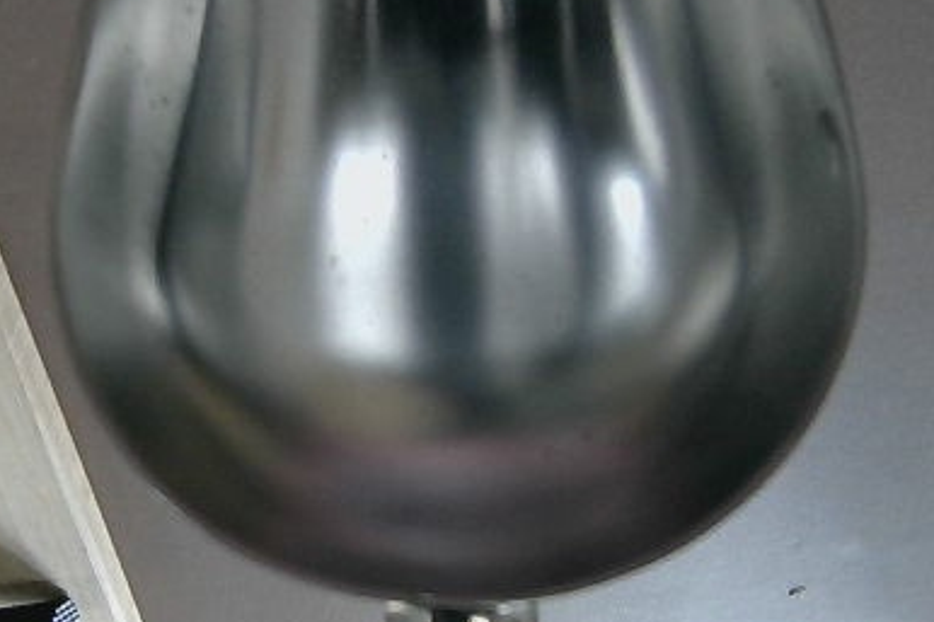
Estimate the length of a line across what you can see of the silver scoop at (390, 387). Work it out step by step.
Physical size ≈ 8.8 cm
Edges: (88, 387), (828, 387)
Apparent size = 828 − 88 = 740 px
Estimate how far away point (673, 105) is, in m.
0.13
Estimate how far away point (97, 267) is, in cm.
13.3
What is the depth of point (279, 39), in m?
0.13
